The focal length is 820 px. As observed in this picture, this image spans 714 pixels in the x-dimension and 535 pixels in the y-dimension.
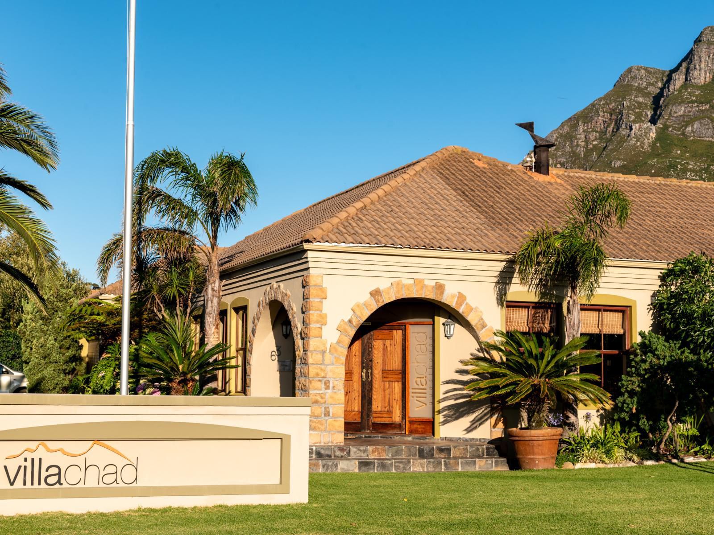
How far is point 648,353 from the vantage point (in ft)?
50.3

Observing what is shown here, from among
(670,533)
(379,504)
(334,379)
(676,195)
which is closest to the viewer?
(670,533)

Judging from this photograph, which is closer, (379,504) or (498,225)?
(379,504)

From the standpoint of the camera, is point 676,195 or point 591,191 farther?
point 676,195

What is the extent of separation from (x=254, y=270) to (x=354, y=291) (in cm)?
377

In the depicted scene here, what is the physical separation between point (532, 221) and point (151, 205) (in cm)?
769

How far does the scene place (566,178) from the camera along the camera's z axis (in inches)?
795

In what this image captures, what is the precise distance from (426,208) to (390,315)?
2263mm

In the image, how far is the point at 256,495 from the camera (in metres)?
9.63

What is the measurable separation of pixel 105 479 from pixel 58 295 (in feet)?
65.1

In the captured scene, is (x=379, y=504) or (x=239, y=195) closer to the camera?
(x=379, y=504)

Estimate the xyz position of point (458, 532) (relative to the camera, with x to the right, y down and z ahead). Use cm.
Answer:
(102, 267, 829)

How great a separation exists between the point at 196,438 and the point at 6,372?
19.0 metres

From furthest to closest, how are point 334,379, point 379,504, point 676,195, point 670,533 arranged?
point 676,195
point 334,379
point 379,504
point 670,533

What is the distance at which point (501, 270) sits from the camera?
50.8 feet

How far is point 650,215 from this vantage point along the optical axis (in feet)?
62.1

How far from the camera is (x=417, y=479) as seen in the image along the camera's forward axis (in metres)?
12.5

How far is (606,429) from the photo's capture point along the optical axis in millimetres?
15391

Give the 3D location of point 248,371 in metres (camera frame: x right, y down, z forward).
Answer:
(-2.39, 2.29, 18.08)

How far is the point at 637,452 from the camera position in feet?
48.6

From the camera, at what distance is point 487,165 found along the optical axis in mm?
19531

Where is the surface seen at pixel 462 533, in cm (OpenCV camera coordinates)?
(106, 267, 823)

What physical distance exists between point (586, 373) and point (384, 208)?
4898mm
